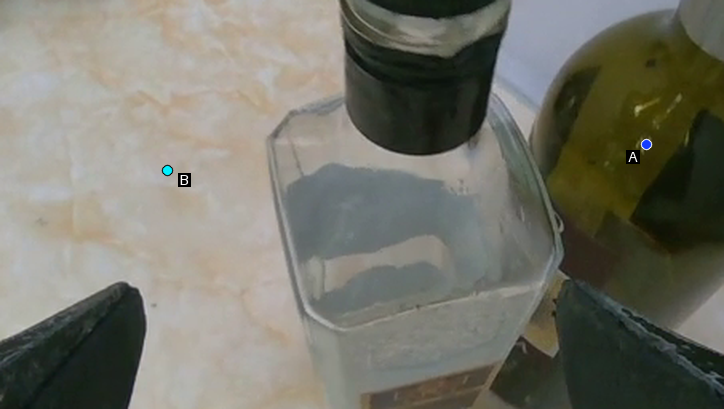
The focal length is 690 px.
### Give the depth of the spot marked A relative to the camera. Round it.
0.17 metres

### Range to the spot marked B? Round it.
0.41 metres

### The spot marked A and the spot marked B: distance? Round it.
0.30 metres

